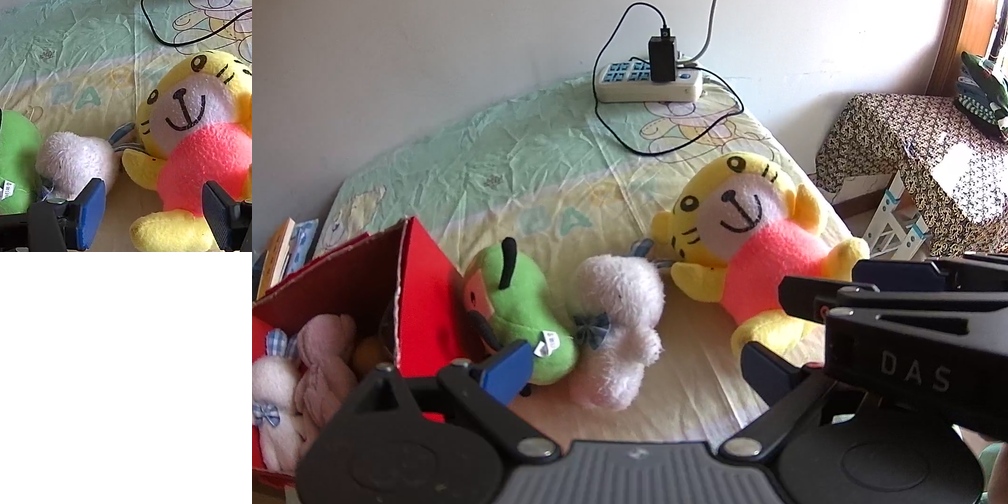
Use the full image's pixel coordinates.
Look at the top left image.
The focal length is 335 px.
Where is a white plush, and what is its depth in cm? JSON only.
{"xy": [74, 163], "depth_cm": 27.0}
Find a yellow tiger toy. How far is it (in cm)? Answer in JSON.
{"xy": [199, 145], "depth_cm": 24.9}
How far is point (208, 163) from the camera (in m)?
0.236
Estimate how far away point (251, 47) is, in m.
0.408
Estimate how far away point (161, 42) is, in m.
0.461
